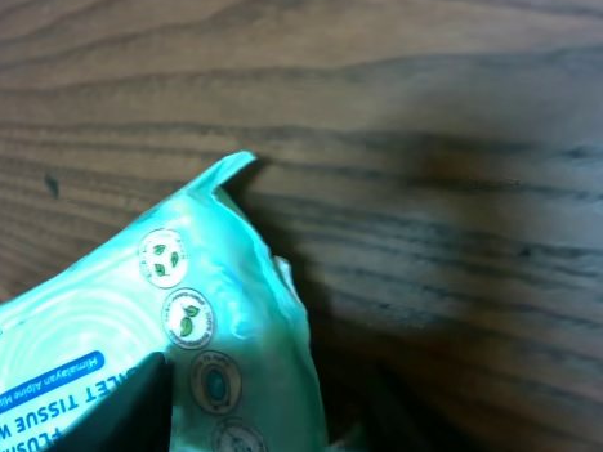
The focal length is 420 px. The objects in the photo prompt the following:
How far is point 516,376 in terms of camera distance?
0.09 meters

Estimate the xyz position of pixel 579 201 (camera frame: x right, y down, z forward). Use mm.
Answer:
(55, -5, 85)

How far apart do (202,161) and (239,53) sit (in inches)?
1.22

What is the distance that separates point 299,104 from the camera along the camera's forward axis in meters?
0.11

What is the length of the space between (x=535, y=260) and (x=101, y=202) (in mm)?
121

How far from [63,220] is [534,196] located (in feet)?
0.45

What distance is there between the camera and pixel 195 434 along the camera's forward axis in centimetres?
9.0

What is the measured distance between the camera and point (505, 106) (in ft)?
0.29

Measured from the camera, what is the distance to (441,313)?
9.4cm

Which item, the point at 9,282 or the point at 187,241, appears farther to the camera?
the point at 9,282

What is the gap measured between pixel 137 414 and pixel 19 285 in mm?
109

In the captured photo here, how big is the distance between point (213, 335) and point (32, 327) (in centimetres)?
5.4

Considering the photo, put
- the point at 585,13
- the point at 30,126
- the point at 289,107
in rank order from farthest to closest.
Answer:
the point at 30,126
the point at 289,107
the point at 585,13

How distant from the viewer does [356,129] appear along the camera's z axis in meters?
0.10

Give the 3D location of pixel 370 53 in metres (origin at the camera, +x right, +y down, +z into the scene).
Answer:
(0.016, -0.041, 0.099)

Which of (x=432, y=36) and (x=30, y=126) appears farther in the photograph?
(x=30, y=126)

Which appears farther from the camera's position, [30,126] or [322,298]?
[30,126]

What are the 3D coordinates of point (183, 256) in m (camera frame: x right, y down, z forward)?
(-0.027, 0.007, 0.093)

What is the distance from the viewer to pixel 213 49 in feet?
0.38

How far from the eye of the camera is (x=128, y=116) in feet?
0.41

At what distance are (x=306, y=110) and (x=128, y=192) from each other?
6.2 cm

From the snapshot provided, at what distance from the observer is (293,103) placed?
107 mm

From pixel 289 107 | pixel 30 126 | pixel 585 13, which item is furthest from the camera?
pixel 30 126
